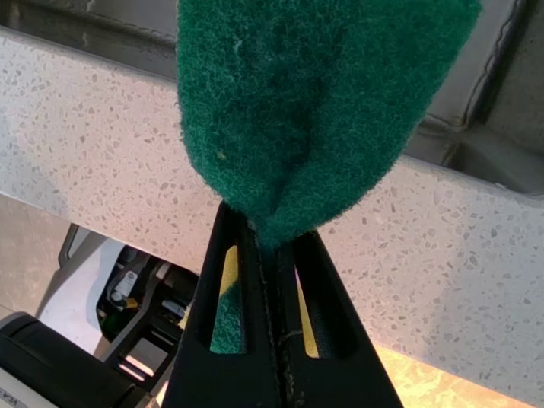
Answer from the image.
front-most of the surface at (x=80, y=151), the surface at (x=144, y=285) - the surface at (x=80, y=151)
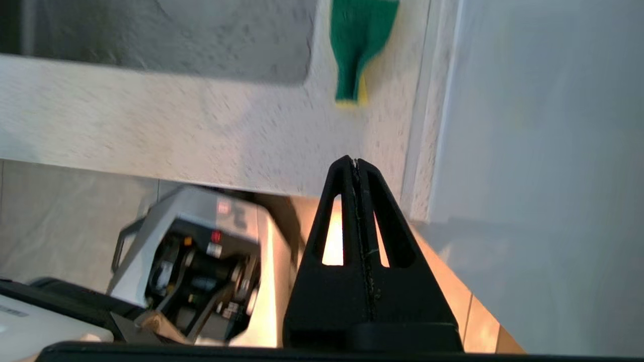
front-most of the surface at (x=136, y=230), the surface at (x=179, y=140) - the surface at (x=179, y=140)
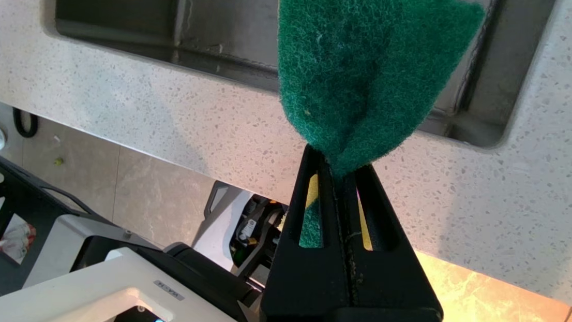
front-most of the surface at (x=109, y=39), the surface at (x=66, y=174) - the surface at (x=109, y=39)
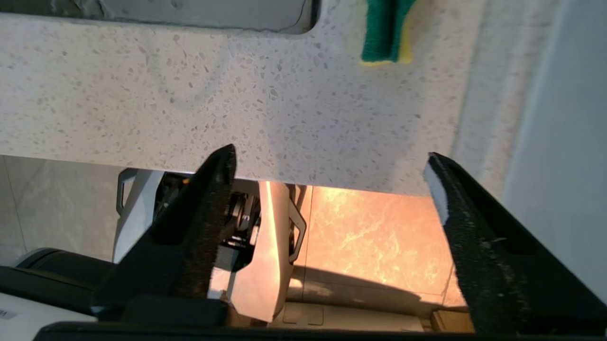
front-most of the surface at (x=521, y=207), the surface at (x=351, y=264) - the surface at (x=521, y=207)
